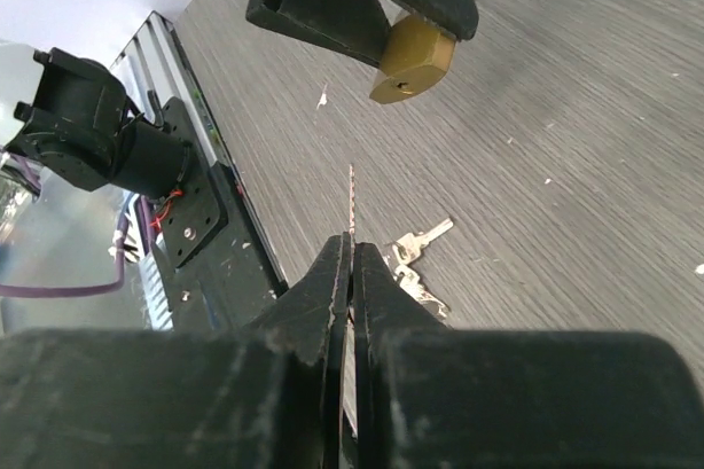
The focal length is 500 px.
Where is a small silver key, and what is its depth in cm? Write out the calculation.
Location: (407, 245)
Edge pixels: (395, 256), (452, 222)
Apparent size = sqrt((452 - 395)**2 + (256 - 222)**2) = 66 px
Actual size ~ 4.0 cm
Depth = focal length * actual size / apparent size = 500 * 4.0 / 66 = 30.3 cm
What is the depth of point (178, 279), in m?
0.42
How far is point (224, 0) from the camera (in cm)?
55.8
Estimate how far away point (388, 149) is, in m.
0.34
